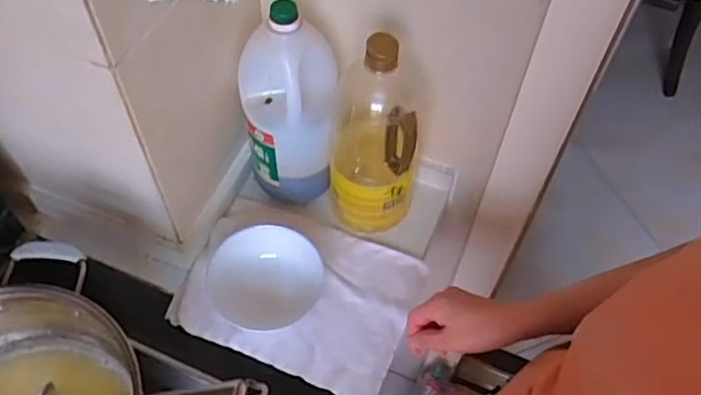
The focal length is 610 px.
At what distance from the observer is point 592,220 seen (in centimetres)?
192.3

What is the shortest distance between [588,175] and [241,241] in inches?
60.87

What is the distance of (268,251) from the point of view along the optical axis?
75.3cm

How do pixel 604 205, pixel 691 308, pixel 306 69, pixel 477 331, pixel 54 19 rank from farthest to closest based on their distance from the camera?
pixel 604 205 → pixel 306 69 → pixel 477 331 → pixel 54 19 → pixel 691 308

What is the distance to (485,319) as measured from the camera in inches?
23.61

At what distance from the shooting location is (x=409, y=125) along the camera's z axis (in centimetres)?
67.8

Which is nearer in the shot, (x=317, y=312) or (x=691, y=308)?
(x=691, y=308)

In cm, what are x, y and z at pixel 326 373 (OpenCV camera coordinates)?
(-2.8, 20.4, 71.2)

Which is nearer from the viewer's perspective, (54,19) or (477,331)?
(54,19)

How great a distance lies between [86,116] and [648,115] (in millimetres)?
1954

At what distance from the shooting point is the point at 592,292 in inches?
22.29

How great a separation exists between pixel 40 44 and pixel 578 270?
163.4cm

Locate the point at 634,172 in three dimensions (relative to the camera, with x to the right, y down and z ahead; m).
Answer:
(0.926, -0.081, 2.001)

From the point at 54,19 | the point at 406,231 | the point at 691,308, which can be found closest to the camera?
the point at 691,308

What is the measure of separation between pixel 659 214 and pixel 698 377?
6.004 feet

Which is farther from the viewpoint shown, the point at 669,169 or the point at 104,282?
the point at 669,169

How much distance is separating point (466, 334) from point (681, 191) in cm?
164.3

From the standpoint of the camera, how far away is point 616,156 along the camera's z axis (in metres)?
2.031

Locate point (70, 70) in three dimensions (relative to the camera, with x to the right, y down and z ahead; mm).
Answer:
(-271, -122, 594)

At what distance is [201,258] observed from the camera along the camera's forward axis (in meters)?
0.791

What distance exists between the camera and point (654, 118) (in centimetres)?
210.4

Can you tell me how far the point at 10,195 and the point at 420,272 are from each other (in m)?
0.544

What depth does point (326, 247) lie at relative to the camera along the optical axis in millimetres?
804
